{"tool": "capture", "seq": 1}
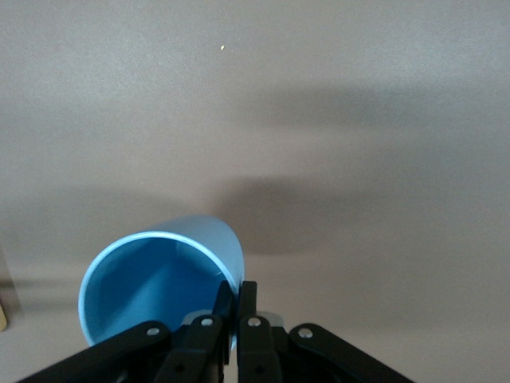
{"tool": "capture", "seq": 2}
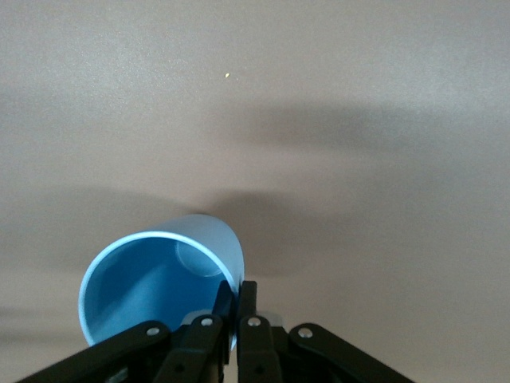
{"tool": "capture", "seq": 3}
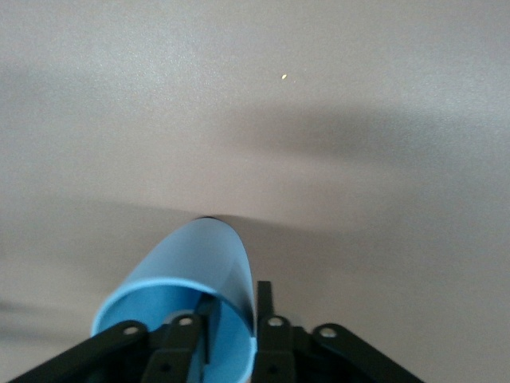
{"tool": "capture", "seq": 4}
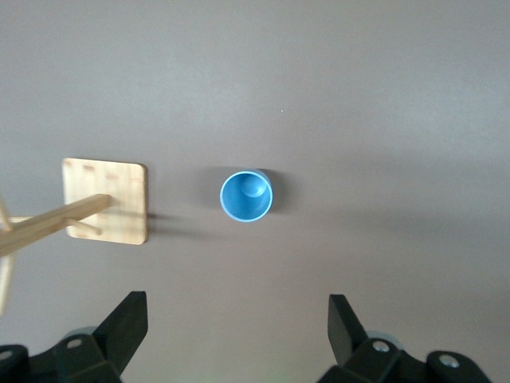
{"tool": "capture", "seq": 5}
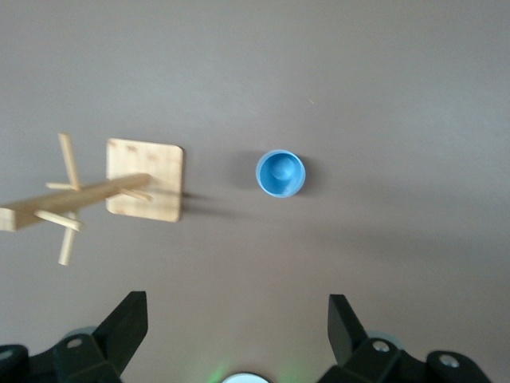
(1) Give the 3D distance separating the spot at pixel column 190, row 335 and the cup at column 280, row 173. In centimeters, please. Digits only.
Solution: 43.1
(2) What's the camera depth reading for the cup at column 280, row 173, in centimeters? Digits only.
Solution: 61.5
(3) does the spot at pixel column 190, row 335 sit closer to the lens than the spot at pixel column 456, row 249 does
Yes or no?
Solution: No.
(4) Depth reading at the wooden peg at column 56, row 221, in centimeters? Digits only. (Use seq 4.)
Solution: 44.3
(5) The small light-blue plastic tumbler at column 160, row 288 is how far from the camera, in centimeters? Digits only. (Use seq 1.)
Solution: 20.4
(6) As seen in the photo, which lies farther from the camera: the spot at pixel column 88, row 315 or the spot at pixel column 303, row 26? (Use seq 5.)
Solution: spot at pixel column 88, row 315
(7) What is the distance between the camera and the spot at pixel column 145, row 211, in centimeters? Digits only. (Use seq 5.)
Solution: 65.9
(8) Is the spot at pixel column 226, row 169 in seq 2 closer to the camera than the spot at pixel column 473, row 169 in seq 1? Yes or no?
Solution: Yes.
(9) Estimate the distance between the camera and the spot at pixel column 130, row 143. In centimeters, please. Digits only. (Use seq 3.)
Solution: 22.1
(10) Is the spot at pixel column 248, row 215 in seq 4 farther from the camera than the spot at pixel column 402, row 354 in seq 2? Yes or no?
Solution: Yes.
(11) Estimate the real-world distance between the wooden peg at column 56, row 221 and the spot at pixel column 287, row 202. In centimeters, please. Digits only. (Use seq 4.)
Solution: 36.8
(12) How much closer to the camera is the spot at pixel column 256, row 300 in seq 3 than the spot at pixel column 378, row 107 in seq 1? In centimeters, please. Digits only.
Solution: 12.9
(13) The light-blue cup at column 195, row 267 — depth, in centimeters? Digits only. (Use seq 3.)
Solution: 15.2
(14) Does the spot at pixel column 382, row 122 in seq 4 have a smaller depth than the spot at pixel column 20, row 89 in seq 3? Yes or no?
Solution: No.
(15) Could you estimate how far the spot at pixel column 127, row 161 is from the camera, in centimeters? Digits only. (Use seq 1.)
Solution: 27.4
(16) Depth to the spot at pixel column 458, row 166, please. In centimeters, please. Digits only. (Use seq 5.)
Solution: 58.7
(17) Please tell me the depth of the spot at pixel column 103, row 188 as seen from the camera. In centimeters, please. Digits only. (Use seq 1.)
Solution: 28.1
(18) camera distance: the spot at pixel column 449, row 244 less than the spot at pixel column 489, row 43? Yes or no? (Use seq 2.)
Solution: No.
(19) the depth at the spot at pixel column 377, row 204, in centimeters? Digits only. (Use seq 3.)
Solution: 23.1
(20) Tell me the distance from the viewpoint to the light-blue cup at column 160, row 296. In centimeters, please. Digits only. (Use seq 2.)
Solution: 20.6
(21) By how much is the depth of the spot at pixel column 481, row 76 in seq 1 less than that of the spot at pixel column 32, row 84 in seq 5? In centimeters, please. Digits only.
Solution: 38.0
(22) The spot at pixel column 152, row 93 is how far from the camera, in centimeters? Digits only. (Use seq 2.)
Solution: 23.0
